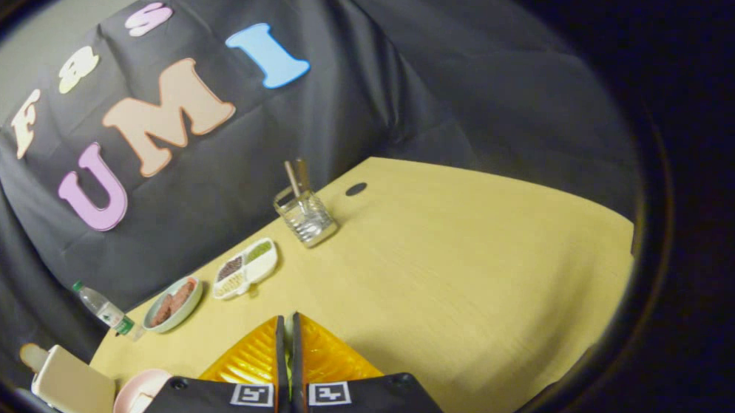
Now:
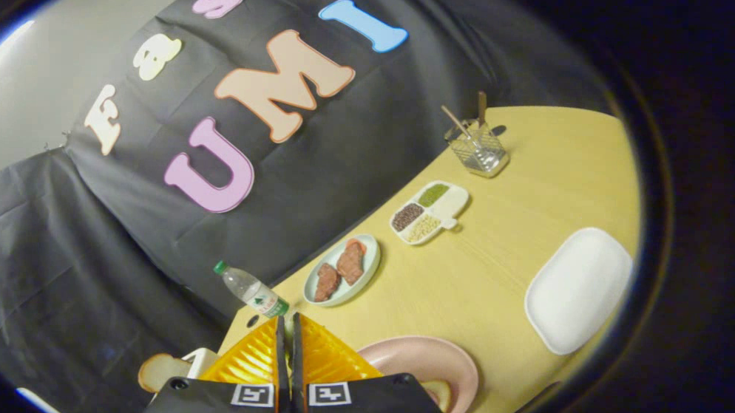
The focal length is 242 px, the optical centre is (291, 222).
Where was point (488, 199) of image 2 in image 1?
[291, 270]
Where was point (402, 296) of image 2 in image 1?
[190, 343]
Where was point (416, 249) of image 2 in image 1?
[219, 303]
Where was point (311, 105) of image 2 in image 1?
[182, 142]
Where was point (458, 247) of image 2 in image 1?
[243, 313]
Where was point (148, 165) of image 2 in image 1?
[49, 175]
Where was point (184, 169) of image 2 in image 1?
[73, 186]
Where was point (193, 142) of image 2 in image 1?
[81, 163]
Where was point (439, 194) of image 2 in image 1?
[259, 254]
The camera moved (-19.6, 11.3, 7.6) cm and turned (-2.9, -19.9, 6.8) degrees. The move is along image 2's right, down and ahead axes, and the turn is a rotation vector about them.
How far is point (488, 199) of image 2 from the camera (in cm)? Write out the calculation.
Same point in image 1: (291, 270)
Lens distortion: too large to triangulate
Estimated depth ≈ 33.5 cm
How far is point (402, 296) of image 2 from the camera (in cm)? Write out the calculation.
Same point in image 1: (190, 343)
Lens distortion: too large to triangulate
Estimated depth ≈ 34.3 cm
